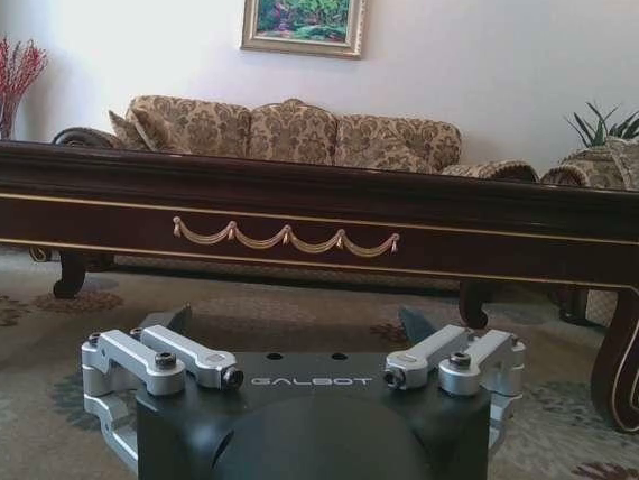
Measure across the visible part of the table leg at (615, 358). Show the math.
Real size ≈ 23.6 cm
Edges: (615, 313), (615, 426)
Size in the image = 426 - 313 = 113 px
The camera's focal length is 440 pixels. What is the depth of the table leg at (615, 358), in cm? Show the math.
Distance = focal length * real size / size in the image = 440 * 23.6 / 113 = 91.9 cm
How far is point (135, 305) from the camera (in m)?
1.58
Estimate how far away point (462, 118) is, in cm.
292.0
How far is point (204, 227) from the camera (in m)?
0.88
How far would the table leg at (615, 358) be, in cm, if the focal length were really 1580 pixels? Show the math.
Distance = focal length * real size / size in the image = 1580 * 23.6 / 113 = 330.0 cm
